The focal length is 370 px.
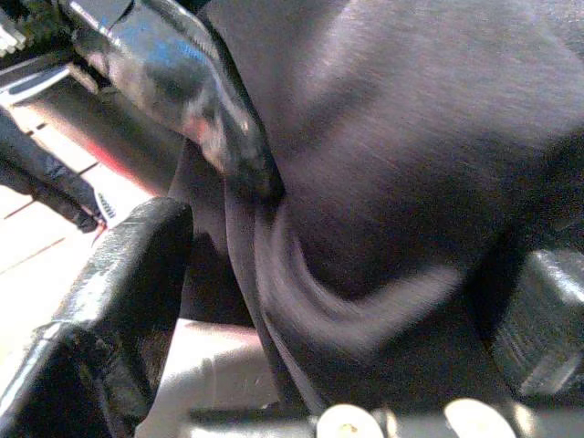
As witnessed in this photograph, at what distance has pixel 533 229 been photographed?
2.42 inches

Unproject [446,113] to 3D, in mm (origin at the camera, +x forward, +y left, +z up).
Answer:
(58, -26, 16)

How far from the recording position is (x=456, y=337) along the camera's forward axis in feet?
0.23

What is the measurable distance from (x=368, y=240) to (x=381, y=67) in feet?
0.10

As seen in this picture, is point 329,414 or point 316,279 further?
point 316,279

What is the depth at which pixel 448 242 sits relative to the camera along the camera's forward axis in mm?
62

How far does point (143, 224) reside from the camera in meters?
0.07

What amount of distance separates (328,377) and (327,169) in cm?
4.6

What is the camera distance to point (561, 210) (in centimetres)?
6.0

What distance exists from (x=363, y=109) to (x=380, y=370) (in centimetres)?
5.1

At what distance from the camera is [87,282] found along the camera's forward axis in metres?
0.06

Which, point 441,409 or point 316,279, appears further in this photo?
point 316,279

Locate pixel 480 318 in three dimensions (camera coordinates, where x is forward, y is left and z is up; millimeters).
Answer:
(71, -38, -21)

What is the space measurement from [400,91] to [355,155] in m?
0.01

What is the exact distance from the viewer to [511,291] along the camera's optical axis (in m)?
0.06

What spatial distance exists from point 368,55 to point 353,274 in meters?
0.04

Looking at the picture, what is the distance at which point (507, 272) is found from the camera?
0.210 ft

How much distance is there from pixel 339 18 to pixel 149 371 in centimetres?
7.0

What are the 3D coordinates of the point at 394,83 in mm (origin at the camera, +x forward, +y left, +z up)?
(61, -18, 21)

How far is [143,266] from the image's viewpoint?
64 mm
